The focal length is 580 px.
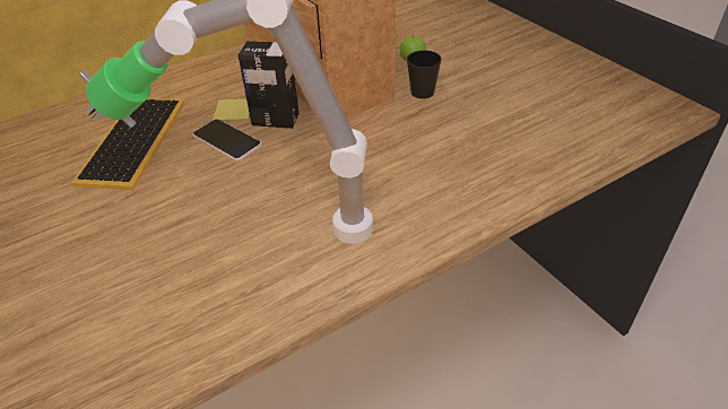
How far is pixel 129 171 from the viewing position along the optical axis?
1.125 meters

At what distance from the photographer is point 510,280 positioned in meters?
1.915

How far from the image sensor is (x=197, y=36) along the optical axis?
2.479 ft

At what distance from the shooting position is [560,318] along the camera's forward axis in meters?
1.809

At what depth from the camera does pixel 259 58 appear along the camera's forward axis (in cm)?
112.8

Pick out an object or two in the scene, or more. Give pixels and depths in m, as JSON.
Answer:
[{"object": "box", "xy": [268, 85], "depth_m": 1.170}, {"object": "cup", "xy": [423, 75], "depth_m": 1.252}, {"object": "keyboard", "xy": [129, 147], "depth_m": 1.182}]

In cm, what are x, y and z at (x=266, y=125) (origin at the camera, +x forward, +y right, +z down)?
(124.5, -21.4, -17.2)

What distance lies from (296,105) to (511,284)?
1015 mm

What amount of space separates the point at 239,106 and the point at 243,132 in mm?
109

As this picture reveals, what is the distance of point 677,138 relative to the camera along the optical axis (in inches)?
46.34

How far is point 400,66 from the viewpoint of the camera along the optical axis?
4.630 ft

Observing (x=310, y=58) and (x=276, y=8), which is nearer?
(x=276, y=8)

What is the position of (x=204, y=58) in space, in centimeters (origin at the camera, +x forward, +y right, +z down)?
(147.8, -41.9, -38.3)

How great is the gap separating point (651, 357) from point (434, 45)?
1.072 metres

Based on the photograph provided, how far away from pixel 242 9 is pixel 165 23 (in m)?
0.104

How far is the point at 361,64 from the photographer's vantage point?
1194 millimetres
